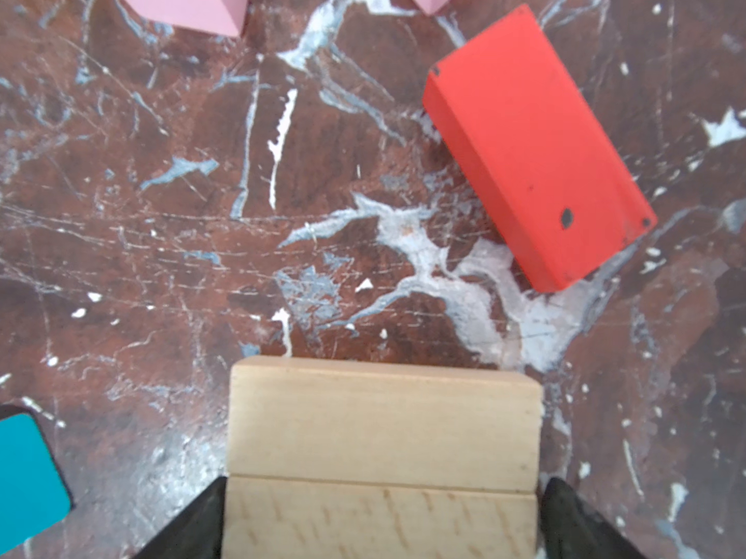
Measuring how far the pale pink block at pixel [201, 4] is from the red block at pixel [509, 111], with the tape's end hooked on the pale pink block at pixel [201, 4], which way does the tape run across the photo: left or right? right
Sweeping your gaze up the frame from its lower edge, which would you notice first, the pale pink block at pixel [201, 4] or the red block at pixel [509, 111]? the red block
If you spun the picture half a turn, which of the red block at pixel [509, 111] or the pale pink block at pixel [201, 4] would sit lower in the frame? the pale pink block
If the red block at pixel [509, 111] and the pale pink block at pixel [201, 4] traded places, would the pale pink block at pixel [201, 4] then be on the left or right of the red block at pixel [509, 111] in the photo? right
